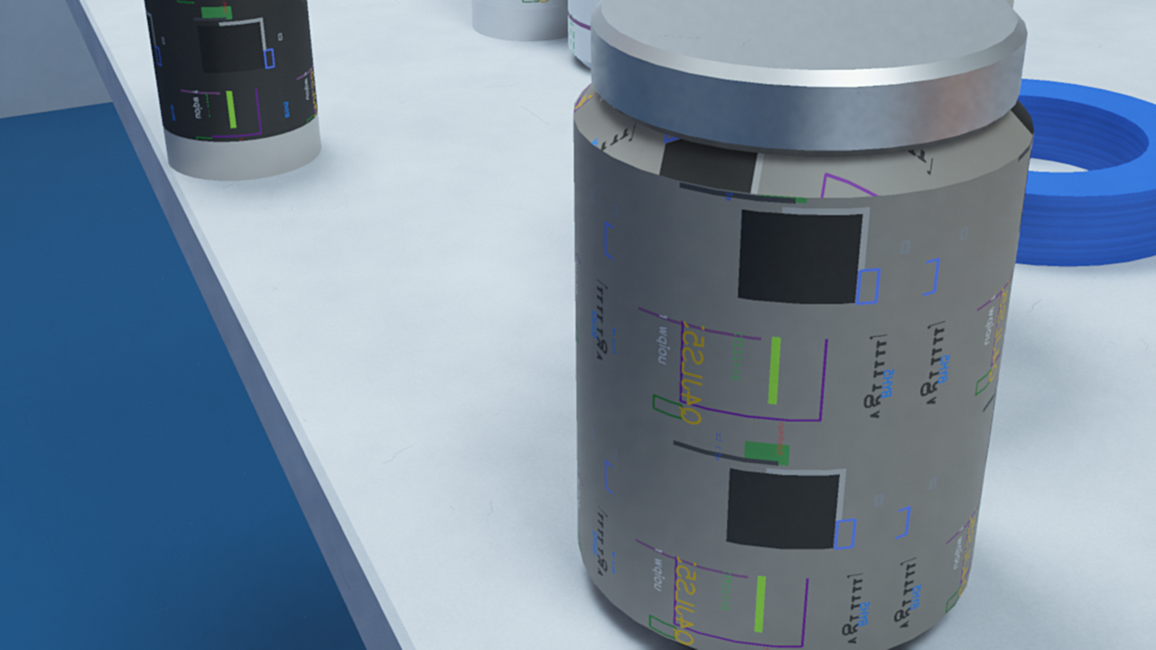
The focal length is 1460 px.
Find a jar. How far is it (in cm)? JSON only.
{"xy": [792, 310], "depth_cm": 25.1}
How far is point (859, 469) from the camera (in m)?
0.267
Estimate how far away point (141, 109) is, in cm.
60.0
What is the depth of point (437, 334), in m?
0.423
